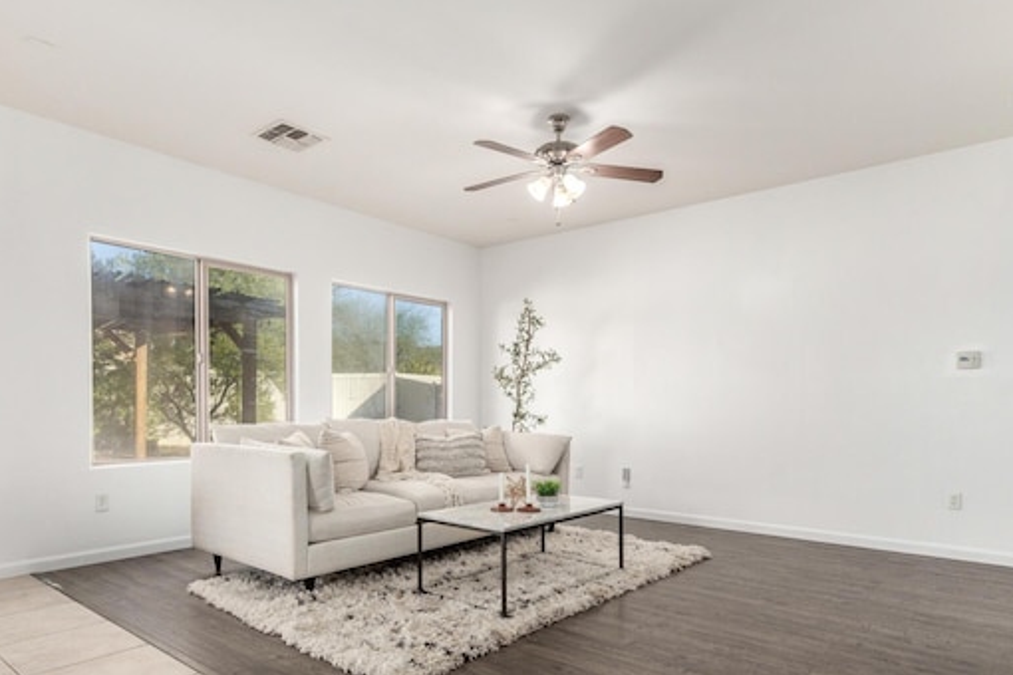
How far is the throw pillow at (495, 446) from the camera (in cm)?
525.4
